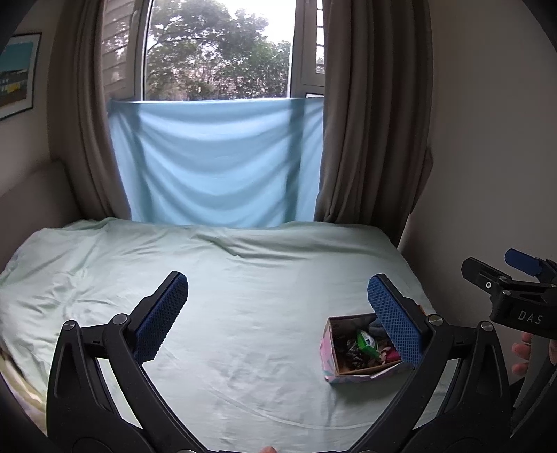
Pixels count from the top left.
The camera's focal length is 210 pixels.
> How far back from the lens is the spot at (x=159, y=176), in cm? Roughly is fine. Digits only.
111
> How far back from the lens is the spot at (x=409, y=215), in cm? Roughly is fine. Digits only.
101
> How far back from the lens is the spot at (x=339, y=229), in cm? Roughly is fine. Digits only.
103
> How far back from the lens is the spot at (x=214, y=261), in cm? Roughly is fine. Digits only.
89
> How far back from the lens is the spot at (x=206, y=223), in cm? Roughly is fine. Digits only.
126
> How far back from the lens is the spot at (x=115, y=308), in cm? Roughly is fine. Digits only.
59
